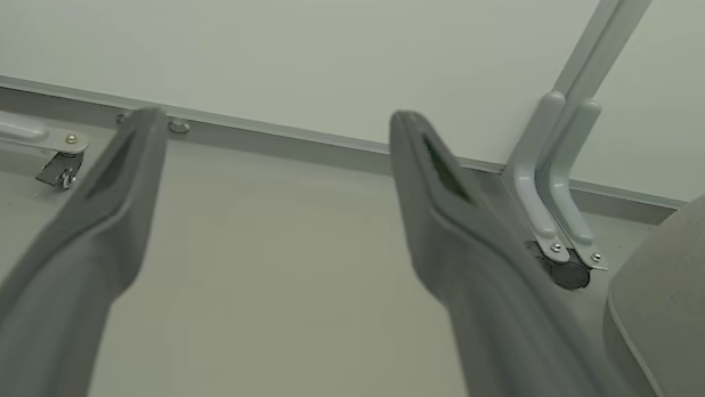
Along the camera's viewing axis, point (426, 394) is 72.9 centimetres out.
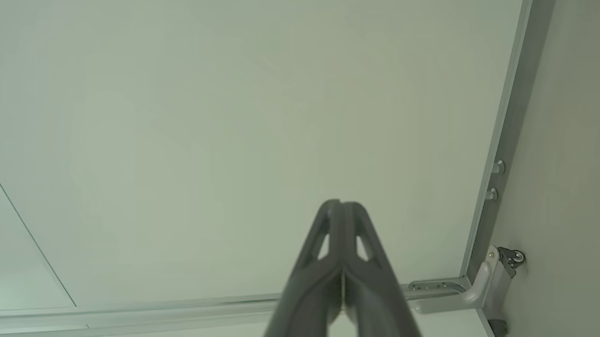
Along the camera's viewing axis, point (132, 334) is 100.9 centimetres out.
